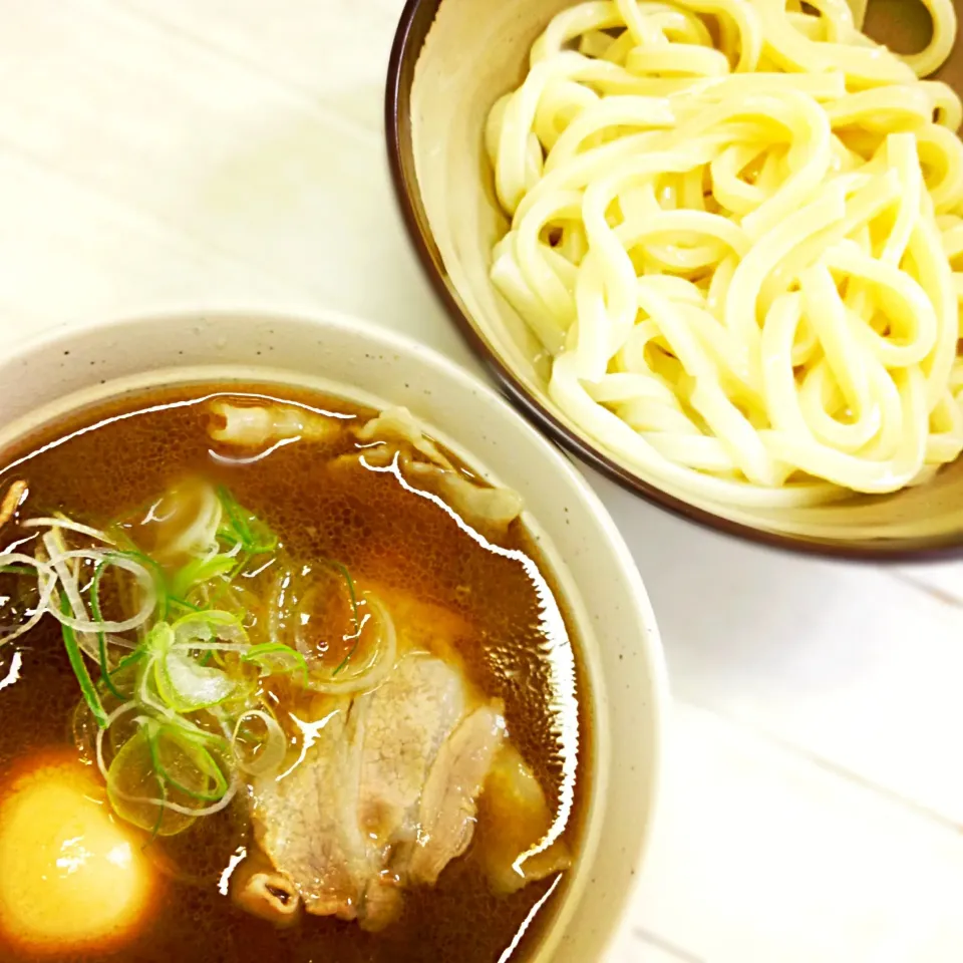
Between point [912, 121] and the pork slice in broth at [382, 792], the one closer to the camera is the pork slice in broth at [382, 792].
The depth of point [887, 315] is 0.334 m.
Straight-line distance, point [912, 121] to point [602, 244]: 0.084 m.
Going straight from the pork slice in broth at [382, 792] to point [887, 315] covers 0.159 m.
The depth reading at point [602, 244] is 0.319 m.
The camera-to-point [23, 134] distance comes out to 0.342 m.
